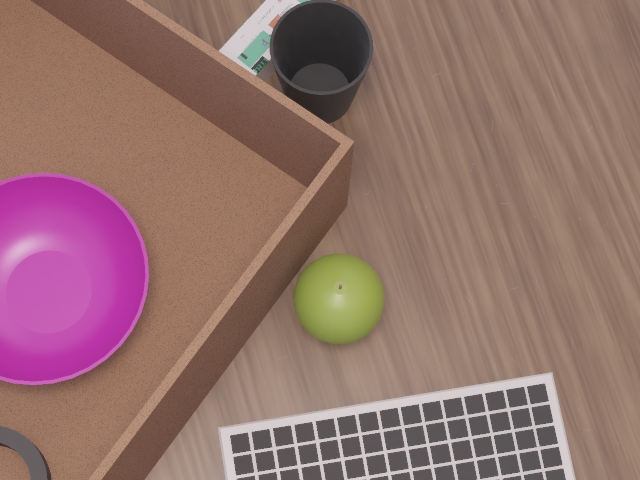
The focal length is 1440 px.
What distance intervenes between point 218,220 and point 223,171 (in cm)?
4.8

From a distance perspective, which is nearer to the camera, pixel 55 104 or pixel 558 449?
pixel 558 449

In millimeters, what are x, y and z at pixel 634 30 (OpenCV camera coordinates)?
(304, -203, 1391)

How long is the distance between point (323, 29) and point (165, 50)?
0.154 metres

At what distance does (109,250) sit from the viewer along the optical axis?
1301 mm

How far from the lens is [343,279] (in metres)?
1.238

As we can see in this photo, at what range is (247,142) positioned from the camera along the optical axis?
1.333m

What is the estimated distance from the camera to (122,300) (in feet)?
4.214

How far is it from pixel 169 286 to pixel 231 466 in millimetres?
175

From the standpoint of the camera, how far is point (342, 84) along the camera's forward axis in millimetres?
1365

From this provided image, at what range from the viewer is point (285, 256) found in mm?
1210

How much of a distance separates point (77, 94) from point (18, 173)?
3.71 inches

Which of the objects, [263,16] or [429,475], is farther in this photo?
[263,16]

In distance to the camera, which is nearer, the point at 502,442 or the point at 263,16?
the point at 502,442

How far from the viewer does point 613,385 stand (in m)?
1.291

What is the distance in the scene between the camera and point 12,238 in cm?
130.7

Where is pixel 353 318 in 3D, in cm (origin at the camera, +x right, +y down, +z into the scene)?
(2.9, 6.8, 123.7)
